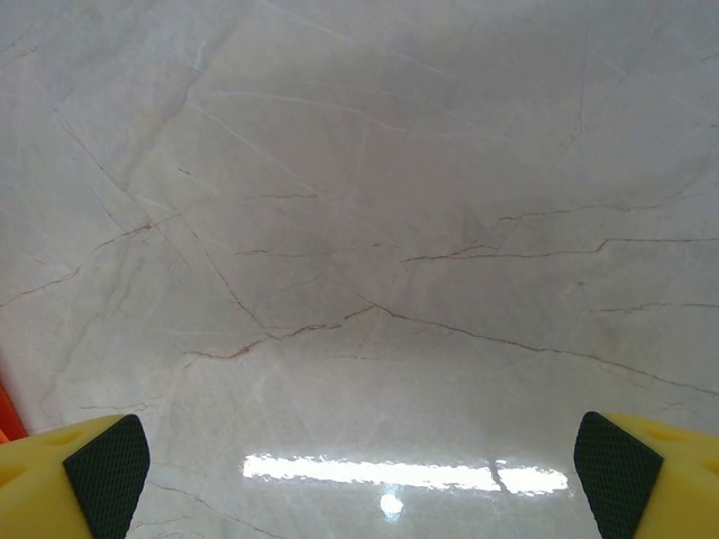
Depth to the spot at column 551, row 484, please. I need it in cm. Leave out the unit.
11.6
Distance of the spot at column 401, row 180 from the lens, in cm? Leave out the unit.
12.2
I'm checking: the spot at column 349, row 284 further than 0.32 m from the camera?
no
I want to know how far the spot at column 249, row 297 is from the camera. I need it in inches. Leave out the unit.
5.5
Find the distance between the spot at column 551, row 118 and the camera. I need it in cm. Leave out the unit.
11.0
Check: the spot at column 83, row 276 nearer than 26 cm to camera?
yes
